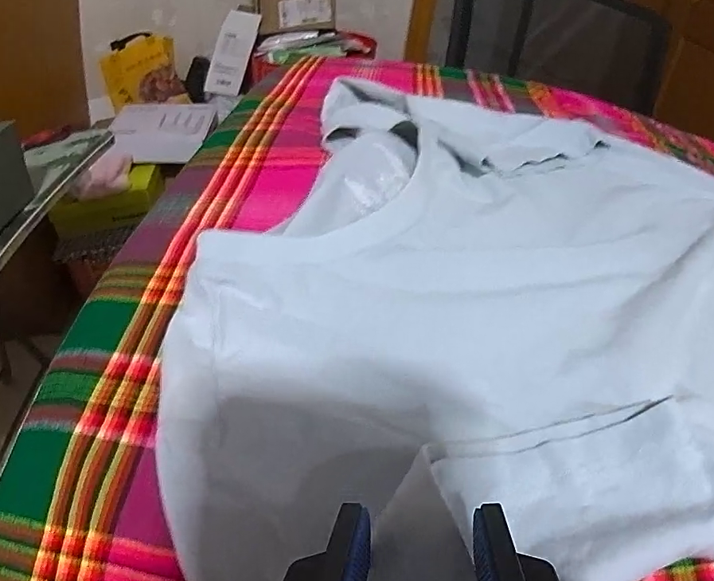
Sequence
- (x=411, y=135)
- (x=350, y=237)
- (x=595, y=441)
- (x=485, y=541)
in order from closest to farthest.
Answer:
(x=485, y=541) < (x=595, y=441) < (x=350, y=237) < (x=411, y=135)

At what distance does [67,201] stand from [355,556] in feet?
3.903

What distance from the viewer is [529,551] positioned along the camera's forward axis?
0.408ft

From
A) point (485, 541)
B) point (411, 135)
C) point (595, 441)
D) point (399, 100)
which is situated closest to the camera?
point (485, 541)

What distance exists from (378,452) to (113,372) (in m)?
0.115

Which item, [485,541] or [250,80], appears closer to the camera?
[485,541]

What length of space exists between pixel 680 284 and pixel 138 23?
1.453 m

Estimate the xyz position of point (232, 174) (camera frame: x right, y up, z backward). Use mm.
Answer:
(-84, 80, -319)

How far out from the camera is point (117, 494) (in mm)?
143

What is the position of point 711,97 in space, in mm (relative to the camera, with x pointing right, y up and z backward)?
(949, 611, -1053)

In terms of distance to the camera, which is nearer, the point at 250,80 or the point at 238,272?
the point at 238,272

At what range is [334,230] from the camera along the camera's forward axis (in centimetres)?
23.7

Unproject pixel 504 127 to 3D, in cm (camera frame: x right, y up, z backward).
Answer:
(11.9, 14.3, -39.1)

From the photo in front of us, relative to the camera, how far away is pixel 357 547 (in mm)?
94

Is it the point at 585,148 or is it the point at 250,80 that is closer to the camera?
the point at 585,148

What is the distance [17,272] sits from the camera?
99.6cm

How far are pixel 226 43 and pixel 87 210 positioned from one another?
0.522m

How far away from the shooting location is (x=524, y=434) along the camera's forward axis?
157 millimetres

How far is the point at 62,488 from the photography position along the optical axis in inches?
5.58

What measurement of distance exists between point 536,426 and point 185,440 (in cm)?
12.8

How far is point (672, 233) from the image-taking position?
308mm

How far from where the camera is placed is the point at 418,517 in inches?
5.05

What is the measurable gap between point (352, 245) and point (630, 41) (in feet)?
2.834
